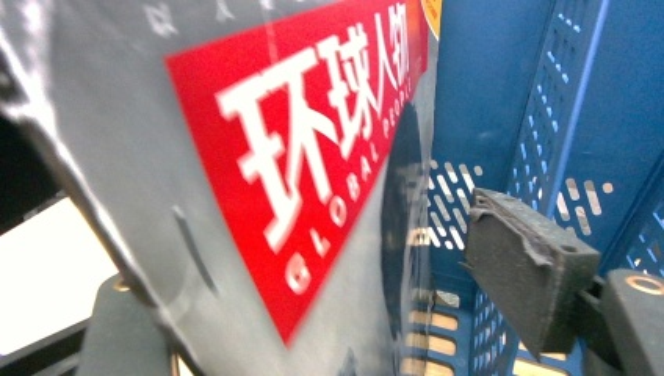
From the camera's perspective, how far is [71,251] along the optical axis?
401 mm

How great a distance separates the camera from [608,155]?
0.216 meters

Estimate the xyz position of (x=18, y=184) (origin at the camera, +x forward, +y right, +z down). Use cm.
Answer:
(133.7, -123.9, -1.5)

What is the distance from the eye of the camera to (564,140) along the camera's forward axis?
138 mm

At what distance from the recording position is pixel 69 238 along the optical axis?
419 mm

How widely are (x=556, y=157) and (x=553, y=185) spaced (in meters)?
0.014

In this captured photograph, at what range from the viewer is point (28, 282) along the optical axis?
1.187 feet

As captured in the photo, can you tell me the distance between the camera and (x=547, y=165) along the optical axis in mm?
153

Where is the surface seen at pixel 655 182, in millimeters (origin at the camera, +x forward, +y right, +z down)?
(210, 202, -3)

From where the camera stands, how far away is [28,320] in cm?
32.2

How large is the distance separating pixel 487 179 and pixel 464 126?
46 mm

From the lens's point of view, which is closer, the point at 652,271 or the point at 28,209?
the point at 652,271

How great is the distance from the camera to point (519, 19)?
194 mm

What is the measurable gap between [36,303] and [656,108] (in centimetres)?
52.8

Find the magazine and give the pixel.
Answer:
(259, 180)

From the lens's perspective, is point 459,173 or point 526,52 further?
point 459,173

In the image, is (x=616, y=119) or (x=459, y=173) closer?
(x=616, y=119)

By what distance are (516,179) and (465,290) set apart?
0.128 meters
